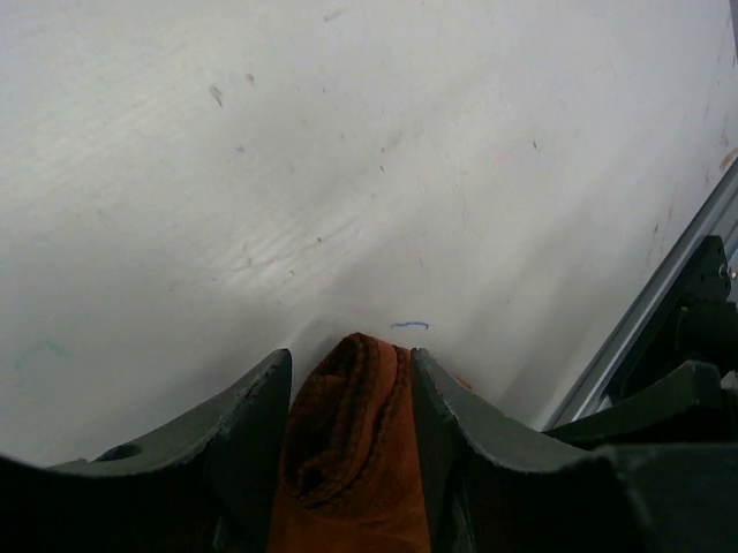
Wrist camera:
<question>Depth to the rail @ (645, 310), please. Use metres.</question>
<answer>It's about 0.36m away.</answer>
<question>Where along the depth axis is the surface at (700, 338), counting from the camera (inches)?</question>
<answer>Its depth is about 14in.</answer>
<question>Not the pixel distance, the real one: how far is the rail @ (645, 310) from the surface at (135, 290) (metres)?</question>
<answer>They're about 0.37m apart.</answer>
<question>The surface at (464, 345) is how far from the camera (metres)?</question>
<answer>0.25m, roughly.</answer>
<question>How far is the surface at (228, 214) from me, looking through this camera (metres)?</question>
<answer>Roughly 0.17m from the viewpoint.</answer>
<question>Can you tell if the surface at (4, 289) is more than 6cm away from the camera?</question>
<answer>yep</answer>
